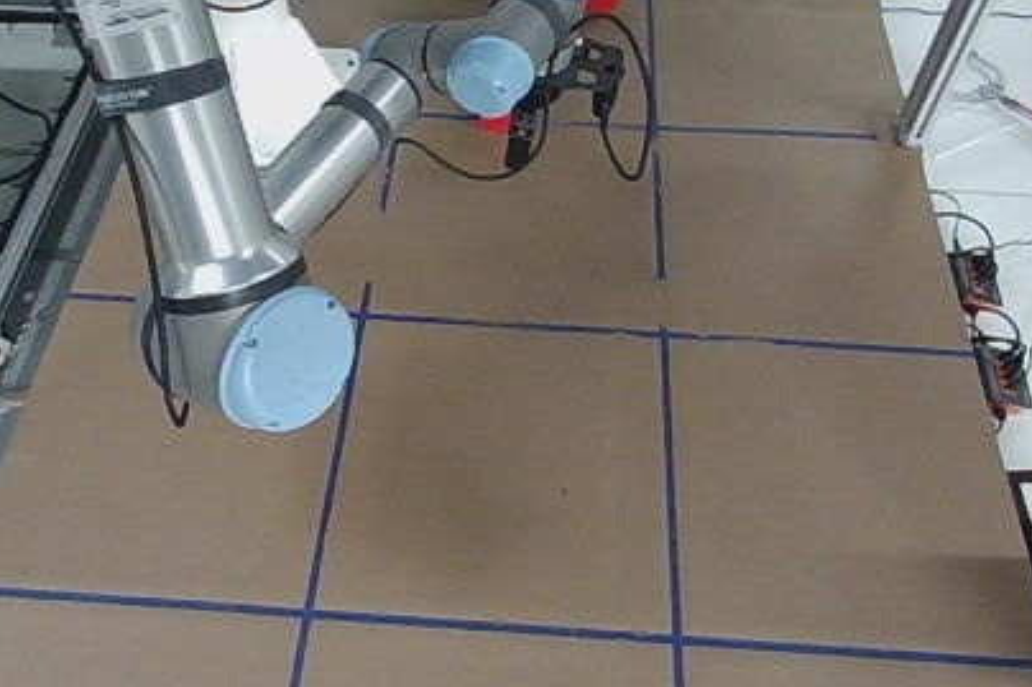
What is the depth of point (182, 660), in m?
0.996
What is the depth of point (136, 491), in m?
1.107
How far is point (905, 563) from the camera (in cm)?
105.9
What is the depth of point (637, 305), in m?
1.270
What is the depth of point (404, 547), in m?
1.068
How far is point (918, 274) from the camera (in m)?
1.300
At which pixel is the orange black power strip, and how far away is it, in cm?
(1002, 363), 128.9 cm
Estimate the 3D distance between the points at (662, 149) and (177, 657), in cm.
98.3
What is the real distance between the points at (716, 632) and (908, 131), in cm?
84.9
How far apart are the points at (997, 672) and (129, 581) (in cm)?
93.6
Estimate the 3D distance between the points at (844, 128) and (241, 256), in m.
1.100
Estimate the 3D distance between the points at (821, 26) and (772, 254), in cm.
54.8
